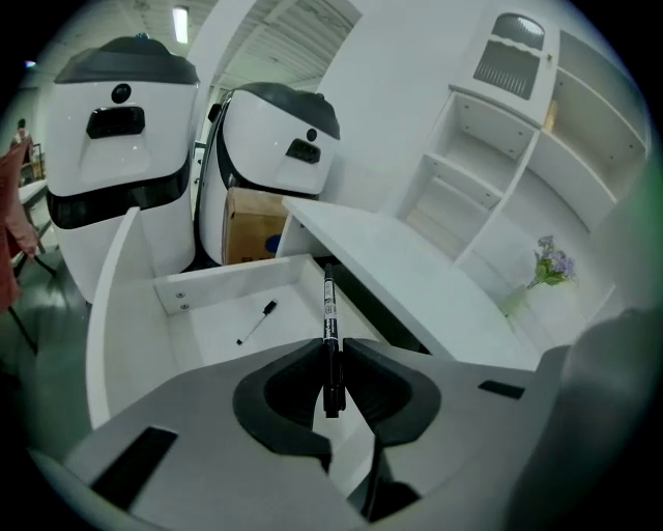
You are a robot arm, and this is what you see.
Operator: how far away is the tabletop near (415, 280) from the camera in this shot
Robot: 8.6 in
Operator: the brown cardboard box near (250, 224) further than 19 in from cam
Return a boolean.
Robot: false
Operator: Say the depth of point (396, 298).
Robot: 6.2 in
Operator: So how far away from us is point (231, 208) in this picture?
Robot: 13.0 in
Operator: camera to the open drawer near (223, 283) distance pls
Robot: 9.6 in
Operator: Pick the farther one: point (330, 233) or point (278, 310).
Robot: point (278, 310)
Operator: Work out which of point (424, 192) and point (261, 291) is closer to the camera.
Robot: point (261, 291)
